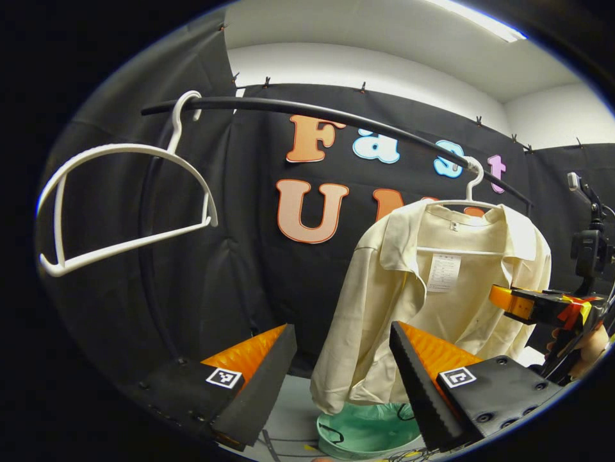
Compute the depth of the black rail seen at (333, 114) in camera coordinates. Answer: ~23.4 cm
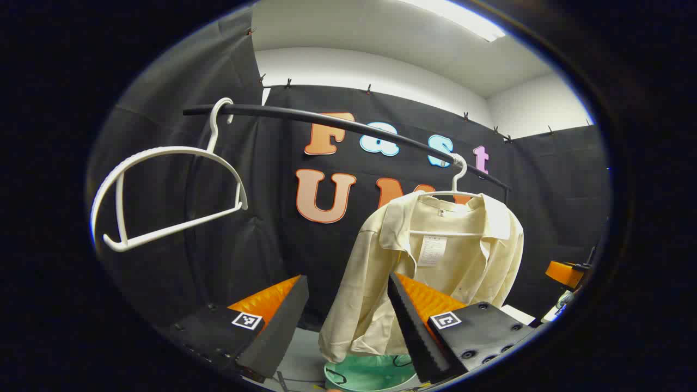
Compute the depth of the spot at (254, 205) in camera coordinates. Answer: ~94.4 cm
